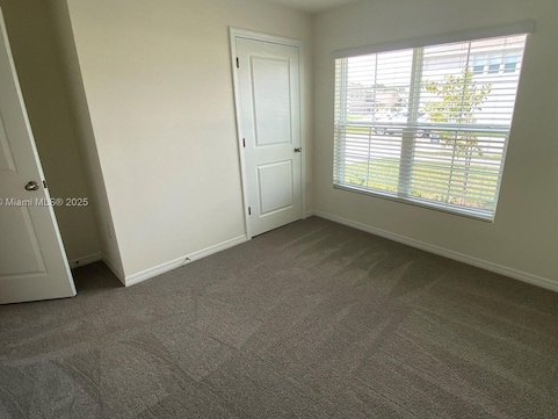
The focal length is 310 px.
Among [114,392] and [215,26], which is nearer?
[114,392]

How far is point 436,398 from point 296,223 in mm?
2524

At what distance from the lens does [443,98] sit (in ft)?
8.15

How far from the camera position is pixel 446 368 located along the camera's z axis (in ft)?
5.45

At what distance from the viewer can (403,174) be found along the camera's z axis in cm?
297

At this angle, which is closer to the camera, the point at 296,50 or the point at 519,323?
the point at 519,323

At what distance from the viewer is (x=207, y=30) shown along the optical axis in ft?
8.62

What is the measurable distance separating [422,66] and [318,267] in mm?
2000

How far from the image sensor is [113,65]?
2.29 meters

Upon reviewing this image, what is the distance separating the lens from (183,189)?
2.85 meters

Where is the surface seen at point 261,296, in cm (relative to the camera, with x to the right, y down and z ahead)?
(-11, 67, 243)

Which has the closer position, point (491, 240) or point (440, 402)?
point (440, 402)

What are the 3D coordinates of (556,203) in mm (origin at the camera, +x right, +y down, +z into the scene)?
(2052, -43, 2064)

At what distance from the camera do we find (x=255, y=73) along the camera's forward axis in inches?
119

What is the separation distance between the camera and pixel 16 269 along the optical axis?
250 cm

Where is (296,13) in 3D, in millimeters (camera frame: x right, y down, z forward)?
(202, -2034, 3152)

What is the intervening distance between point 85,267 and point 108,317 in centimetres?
99

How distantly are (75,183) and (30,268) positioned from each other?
0.81 m

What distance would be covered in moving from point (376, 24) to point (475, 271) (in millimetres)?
2411

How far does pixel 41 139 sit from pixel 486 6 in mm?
3633

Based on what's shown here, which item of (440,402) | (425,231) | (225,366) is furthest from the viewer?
(425,231)

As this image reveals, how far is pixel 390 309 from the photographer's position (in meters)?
2.17

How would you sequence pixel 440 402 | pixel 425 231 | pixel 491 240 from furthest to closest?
pixel 425 231 > pixel 491 240 > pixel 440 402
